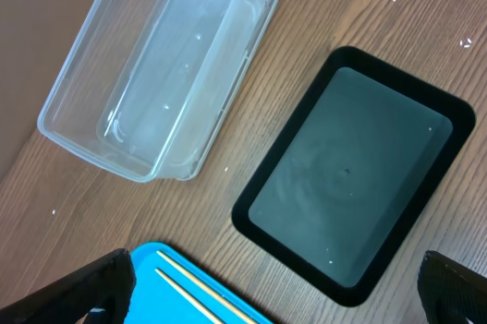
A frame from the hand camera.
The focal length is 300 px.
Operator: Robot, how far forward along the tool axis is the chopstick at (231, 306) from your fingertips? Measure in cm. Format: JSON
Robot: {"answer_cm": 19.9}
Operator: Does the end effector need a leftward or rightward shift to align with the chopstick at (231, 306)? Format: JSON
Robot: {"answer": "left"}
